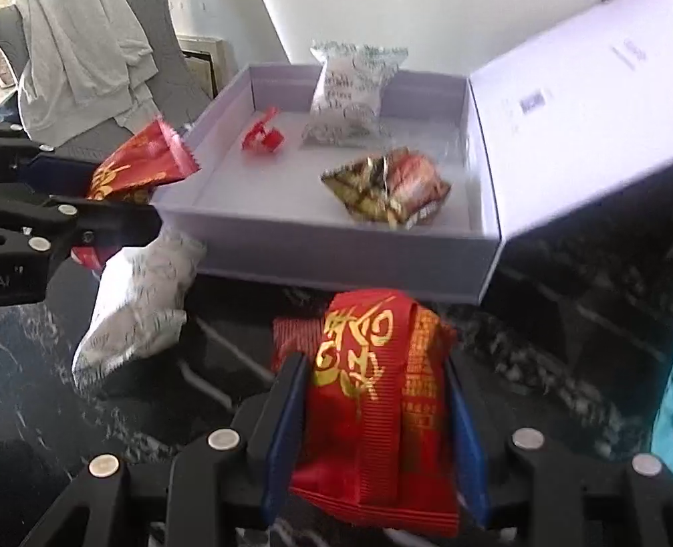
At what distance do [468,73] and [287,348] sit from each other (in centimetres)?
33.6

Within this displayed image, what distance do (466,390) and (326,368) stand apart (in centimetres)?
3.8

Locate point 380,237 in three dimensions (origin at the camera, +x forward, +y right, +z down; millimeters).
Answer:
(220, 24, -19)

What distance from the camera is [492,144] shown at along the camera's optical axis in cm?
25.9

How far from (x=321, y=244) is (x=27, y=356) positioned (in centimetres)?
23.0

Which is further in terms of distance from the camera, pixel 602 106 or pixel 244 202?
pixel 244 202

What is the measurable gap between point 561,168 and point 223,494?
0.221 m

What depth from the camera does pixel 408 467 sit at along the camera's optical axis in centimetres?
9.2

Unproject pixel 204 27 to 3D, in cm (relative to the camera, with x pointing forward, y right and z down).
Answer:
(86.7, -34.9, -61.0)

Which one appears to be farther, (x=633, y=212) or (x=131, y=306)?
(x=633, y=212)

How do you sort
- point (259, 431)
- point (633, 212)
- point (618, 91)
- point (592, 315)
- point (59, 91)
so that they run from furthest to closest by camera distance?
point (59, 91) → point (633, 212) → point (592, 315) → point (618, 91) → point (259, 431)

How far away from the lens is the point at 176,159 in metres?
0.156

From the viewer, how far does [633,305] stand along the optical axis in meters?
0.241

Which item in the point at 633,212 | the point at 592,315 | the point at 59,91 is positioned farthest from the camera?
the point at 59,91

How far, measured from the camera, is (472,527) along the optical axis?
0.166m

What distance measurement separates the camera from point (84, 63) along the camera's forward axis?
672 millimetres

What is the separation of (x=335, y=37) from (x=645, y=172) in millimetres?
368

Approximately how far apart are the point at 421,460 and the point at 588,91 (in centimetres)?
24.9

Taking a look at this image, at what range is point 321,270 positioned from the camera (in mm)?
251

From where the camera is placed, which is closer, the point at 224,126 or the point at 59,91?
the point at 224,126

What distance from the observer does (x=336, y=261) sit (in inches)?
9.54

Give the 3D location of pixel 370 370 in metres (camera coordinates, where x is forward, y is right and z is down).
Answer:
(0.103, 0.008, 0.025)

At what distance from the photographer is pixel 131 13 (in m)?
0.712
